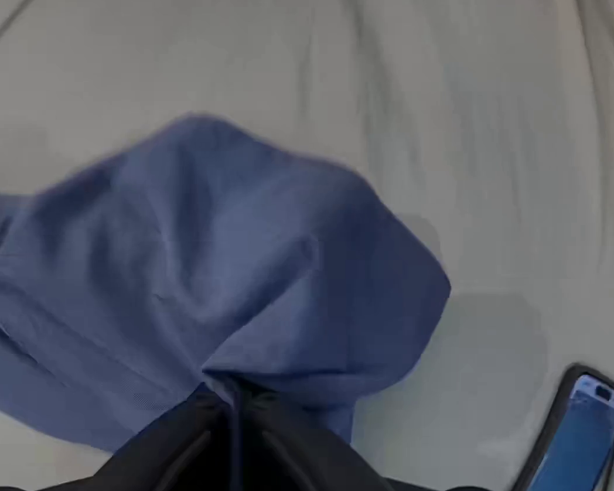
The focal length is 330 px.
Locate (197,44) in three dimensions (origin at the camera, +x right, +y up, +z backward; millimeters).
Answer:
(-74, 149, -208)

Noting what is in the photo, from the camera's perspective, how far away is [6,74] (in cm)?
21.4

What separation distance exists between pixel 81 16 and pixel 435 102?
33.7 cm

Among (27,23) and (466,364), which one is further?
(27,23)

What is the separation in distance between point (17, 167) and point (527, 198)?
35.7 cm

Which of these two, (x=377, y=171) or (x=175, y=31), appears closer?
(x=377, y=171)

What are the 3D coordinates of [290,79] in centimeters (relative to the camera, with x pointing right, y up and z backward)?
(-0.7, 10.5, -19.7)

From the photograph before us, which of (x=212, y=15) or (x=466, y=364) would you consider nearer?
(x=466, y=364)

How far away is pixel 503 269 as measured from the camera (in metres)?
0.173

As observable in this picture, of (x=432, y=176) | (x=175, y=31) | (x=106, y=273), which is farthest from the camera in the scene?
(x=175, y=31)

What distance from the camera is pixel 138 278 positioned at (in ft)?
0.502

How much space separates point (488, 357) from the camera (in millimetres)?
166

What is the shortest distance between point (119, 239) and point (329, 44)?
18.7cm

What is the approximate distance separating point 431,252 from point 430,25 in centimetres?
17.7

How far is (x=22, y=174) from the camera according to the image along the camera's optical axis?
183mm

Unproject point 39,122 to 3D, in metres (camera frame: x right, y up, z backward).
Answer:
(-0.208, 0.101, -0.194)

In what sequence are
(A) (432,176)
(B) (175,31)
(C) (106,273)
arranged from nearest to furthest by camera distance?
(C) (106,273)
(A) (432,176)
(B) (175,31)

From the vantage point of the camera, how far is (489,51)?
0.208m

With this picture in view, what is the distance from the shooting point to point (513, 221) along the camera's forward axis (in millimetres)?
175

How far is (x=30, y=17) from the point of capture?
0.785ft

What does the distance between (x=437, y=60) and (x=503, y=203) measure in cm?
10.7

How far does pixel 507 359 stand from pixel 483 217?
8.1 cm

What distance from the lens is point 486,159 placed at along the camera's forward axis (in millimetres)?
184
